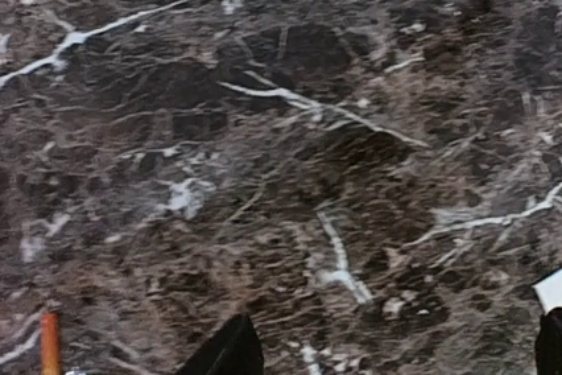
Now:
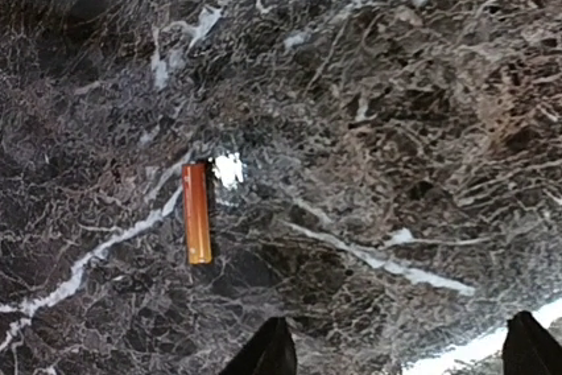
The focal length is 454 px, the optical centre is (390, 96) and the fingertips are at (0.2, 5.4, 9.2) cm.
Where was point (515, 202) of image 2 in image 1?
[261, 345]
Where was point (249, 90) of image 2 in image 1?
[84, 268]
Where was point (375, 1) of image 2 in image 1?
[161, 217]
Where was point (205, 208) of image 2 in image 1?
[55, 344]
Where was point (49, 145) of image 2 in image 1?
out of view
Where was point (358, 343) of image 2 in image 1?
out of view
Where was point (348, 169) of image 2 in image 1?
[147, 322]
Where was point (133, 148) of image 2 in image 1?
[7, 300]
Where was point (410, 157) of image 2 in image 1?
[186, 315]
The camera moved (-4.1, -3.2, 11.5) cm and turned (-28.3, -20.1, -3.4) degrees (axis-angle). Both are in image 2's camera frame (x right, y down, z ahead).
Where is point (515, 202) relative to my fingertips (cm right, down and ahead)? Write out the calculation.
Match in image 1: (261, 345)
Lens distortion: too large to triangulate
Estimated depth ~ 18.6 cm
Right of the camera ~ 5.4 cm
Down from the camera ~ 4.5 cm
From the fingertips = (right, down, depth) - fingertips = (5.4, 4.5, 18.6) - (0.2, 5.4, 9.2) = (5.2, -0.9, 9.4) cm
Between the fingers? no
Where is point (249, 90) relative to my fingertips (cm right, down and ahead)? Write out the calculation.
Match in image 1: (84, 268)
Lens distortion: too large to triangulate
Estimated depth ~ 18.4 cm
Right of the camera ~ -5.9 cm
Down from the camera ~ -0.3 cm
From the fingertips = (right, down, depth) - fingertips = (-5.9, -0.3, 18.4) - (0.2, 5.4, 9.2) = (-6.1, -5.7, 9.2) cm
Between the fingers? no
